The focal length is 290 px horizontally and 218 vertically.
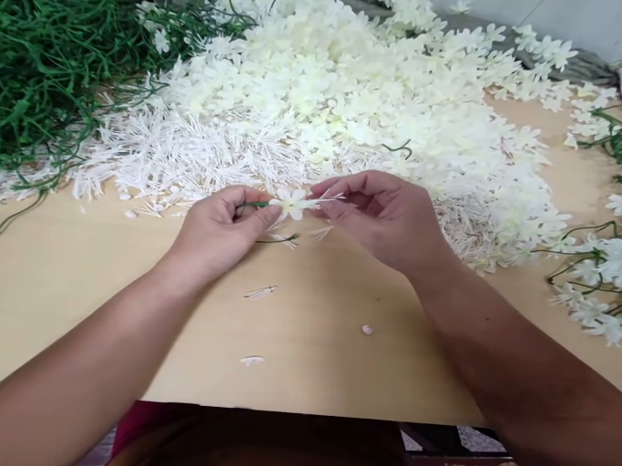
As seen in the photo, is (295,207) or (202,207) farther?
(295,207)

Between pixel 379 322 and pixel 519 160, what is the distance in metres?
0.305

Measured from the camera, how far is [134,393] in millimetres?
175

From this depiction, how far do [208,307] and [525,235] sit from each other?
34.1 centimetres

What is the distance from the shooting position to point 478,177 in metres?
0.341

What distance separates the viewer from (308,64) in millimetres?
315

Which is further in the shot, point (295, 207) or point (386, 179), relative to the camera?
point (295, 207)

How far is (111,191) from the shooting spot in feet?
0.855

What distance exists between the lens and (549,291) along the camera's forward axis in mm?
311

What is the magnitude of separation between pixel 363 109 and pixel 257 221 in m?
0.229

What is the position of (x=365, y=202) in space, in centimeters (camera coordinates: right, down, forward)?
(4.4, -3.2, 25.0)

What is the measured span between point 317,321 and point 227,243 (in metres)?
0.123

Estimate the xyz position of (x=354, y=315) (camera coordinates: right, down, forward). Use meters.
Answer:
(0.037, 0.097, 0.251)

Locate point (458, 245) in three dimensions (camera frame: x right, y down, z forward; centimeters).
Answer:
(14.4, 1.8, 30.4)

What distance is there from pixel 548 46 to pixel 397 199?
45.2 centimetres

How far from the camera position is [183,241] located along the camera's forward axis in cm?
18.9

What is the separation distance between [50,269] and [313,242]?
232 mm

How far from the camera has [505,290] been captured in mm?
304

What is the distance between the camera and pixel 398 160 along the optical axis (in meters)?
0.305

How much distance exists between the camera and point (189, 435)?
0.268 meters
